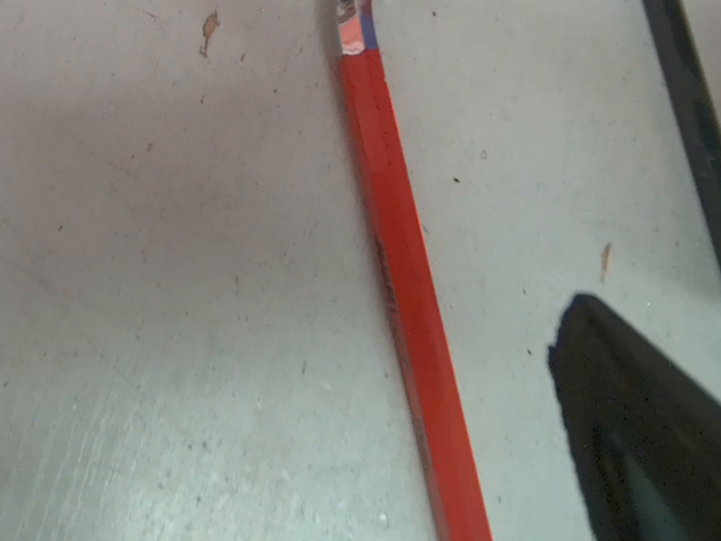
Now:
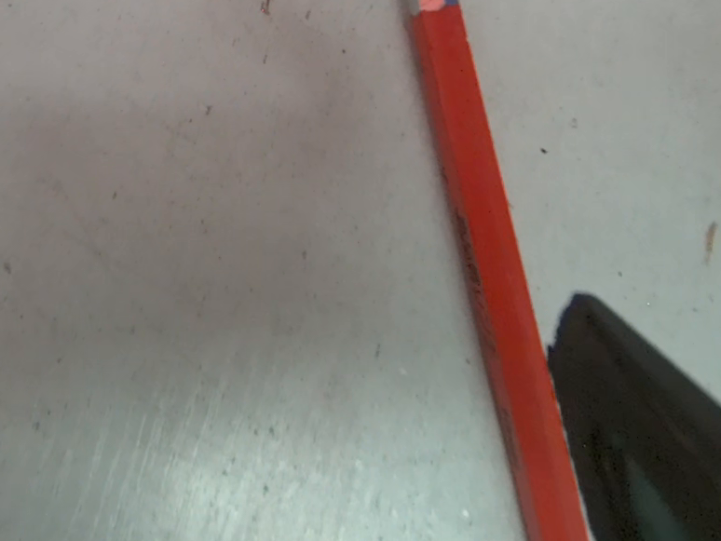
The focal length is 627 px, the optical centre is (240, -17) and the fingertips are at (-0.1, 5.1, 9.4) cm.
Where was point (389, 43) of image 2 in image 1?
[317, 82]
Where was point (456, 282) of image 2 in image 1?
[375, 302]
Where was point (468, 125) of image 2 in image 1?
[386, 157]
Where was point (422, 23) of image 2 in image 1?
[346, 64]
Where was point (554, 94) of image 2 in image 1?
[466, 128]
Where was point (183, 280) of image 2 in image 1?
[124, 306]
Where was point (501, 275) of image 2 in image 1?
[415, 295]
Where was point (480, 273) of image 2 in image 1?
[396, 293]
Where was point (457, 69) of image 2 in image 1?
[377, 106]
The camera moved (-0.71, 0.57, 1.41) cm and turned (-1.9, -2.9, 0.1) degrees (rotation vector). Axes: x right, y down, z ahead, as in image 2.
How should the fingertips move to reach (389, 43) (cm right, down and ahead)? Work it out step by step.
Match in image 1: (317, 82)
Lens distortion: small
With the camera's turn undone = (317, 82) rotated by (1.9, 2.9, -0.1) degrees = (349, 61)
Parallax in x = 349 - 389 = -40 px
Pixels from centre = 349 - 240 = 109 px
Depth = (focal length * move right - pixels from centre * move ahead) / parallax = (627 * (-0.71) - 109 * 1.41) / (-40) = (-445.17 - 153.69) / (-40) = -598.86 / (-40) = 15.0 cm
Right of the camera = (x - centre x) * depth / focal length = (389 - 240) * 15.0 / 627 = 3.6 cm
Down from the camera = (y - centre y) * depth / focal length = (43 - (-17)) * 15.0 / 627 = 1.4 cm
Offset = (right, down, depth) - fingertips = (3.6, 1.4, 15.0) - (-0.1, 5.1, 9.4) = (3.7, -3.7, 5.6) cm
Between the fingers? no
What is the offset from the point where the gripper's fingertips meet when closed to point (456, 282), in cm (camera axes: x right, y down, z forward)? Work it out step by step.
Match in image 1: (375, 302)
Lens distortion: small
With the camera's turn undone = (375, 302) rotated by (1.9, 2.9, -0.1) degrees = (407, 280)
Parallax in x = 407 - 456 = -49 px
Pixels from centre = 407 - 240 = 167 px
Depth = (focal length * move right - pixels from centre * move ahead) / parallax = (627 * (-0.71) - 167 * 1.41) / (-49) = (-445.17 - 235.47) / (-49) = -680.64 / (-49) = 13.9 cm
Right of the camera: about 4.8 cm
Down from the camera: about 6.2 cm
Offset = (right, down, depth) - fingertips = (4.8, 6.2, 13.9) - (-0.1, 5.1, 9.4) = (4.9, 1.1, 4.5) cm
Between the fingers? no
